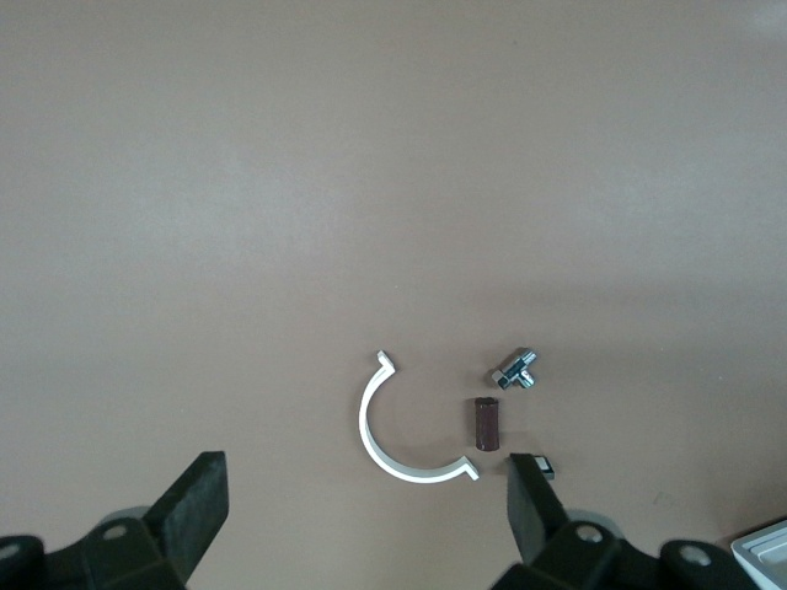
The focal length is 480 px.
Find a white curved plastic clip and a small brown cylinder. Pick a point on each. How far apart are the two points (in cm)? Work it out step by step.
White curved plastic clip: pixel (419, 476), depth ≈ 59.9 cm
Small brown cylinder: pixel (487, 435), depth ≈ 58.6 cm
Offset in the image plane ≈ 9.9 cm
Depth offset = 59.9 − 58.6 = 1.3 cm
Straight-line distance = √(offset in the image plane² + depth offset²) = √(9.9² + 1.3²) = 10.0 cm
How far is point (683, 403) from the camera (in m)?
0.61
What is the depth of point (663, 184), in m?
0.57
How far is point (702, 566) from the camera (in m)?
0.09
